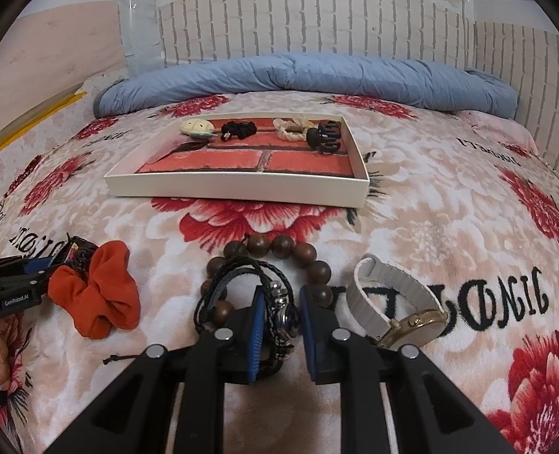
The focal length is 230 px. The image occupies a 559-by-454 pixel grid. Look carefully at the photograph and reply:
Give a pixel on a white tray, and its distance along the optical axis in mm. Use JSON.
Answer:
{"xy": [240, 189], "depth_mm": 227}

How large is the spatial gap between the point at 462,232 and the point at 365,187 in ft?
0.403

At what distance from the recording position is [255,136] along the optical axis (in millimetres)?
375

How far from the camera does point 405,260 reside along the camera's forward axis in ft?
0.576

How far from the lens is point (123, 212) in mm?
238

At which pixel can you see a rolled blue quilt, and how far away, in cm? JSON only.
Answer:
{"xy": [310, 82], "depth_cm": 67.3}

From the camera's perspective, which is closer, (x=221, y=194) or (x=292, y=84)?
(x=221, y=194)

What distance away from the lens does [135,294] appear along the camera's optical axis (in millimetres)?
131

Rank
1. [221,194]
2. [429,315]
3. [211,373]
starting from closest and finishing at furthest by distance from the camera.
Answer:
[211,373] < [429,315] < [221,194]

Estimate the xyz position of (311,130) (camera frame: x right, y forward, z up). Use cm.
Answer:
(4.8, 31.9, 14.6)

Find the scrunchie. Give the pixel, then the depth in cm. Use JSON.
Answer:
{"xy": [96, 292], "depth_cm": 11.1}

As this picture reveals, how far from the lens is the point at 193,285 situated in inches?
6.42

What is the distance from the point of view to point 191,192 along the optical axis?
0.237 m

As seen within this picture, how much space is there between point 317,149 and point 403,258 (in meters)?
0.215

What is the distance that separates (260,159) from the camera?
0.305 meters

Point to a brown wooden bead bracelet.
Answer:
(280,248)

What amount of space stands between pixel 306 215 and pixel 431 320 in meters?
0.151

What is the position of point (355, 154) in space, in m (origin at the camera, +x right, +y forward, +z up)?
(0.095, 0.264, 0.092)

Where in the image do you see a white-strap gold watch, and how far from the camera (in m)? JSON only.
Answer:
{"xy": [395, 303], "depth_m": 0.146}

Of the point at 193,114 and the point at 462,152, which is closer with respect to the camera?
the point at 462,152

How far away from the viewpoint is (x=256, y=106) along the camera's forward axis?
53.9 centimetres

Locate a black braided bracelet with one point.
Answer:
(251, 285)

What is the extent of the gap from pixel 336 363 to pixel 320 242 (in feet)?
0.453
